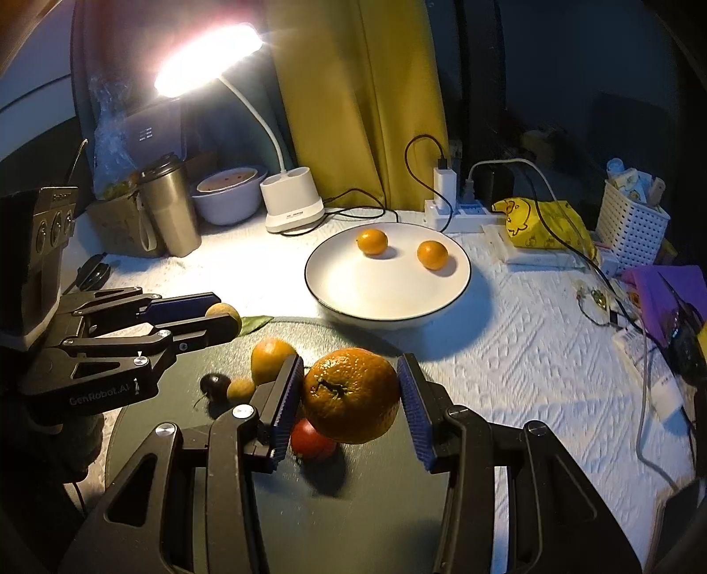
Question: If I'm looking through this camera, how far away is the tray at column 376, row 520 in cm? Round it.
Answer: 12 cm.

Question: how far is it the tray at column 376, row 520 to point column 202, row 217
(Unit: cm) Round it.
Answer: Approximately 53 cm.

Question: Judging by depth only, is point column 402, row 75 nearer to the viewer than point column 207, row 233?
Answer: Yes.

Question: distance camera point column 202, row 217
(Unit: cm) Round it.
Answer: The camera is 45 cm from point column 202, row 217.

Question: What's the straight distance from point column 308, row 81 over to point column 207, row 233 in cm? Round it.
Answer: Estimated: 32 cm.

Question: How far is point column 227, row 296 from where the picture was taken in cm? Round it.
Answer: Somewhere near 31 cm.

